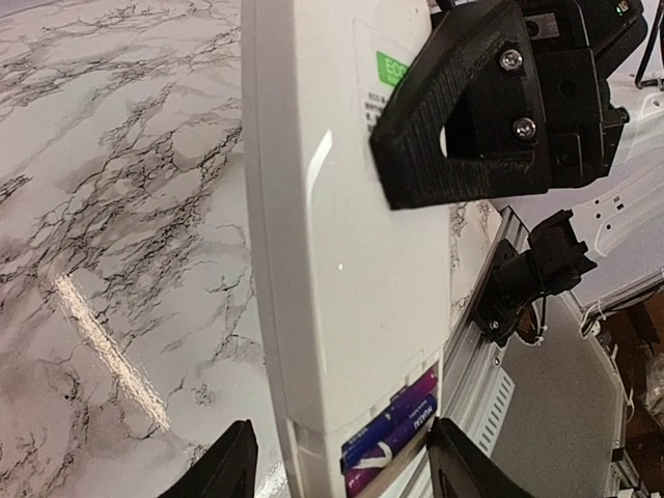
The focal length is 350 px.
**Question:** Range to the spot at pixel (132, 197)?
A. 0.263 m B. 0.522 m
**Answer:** A

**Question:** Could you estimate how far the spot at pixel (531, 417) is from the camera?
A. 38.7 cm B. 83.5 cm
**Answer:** A

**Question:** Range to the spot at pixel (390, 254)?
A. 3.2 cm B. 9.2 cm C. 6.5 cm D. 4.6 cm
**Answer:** C

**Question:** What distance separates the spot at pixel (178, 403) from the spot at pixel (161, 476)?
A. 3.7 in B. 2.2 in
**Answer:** B

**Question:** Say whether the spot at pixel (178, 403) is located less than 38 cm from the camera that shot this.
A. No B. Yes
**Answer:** B

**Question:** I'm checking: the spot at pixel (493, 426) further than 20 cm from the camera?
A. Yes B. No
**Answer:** A

